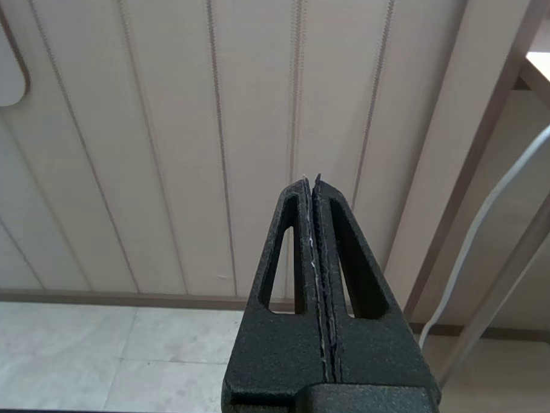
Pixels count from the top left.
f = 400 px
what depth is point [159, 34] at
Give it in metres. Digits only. 0.513
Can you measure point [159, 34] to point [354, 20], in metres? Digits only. 0.252
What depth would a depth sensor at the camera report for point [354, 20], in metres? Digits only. 0.495
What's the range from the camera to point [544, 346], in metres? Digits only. 0.884
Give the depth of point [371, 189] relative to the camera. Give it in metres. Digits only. 0.673
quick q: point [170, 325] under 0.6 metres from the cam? No
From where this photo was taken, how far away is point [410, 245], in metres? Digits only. 0.639
